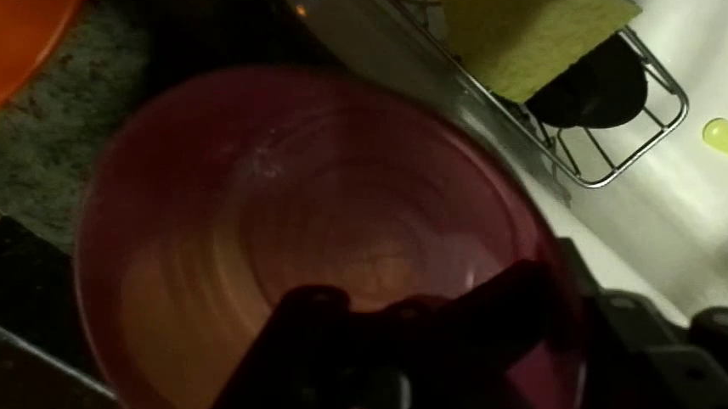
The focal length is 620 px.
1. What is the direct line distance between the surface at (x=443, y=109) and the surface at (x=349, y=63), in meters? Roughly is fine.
Around 0.05 m
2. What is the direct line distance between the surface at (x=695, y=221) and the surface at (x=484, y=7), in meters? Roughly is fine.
Around 0.32 m
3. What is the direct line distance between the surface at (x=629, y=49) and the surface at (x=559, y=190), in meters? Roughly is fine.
Around 0.08 m
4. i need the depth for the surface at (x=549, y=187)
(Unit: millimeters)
Around 311 mm
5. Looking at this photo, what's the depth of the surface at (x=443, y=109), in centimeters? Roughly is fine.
Around 28 cm
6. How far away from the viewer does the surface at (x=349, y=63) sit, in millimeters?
Around 259 mm
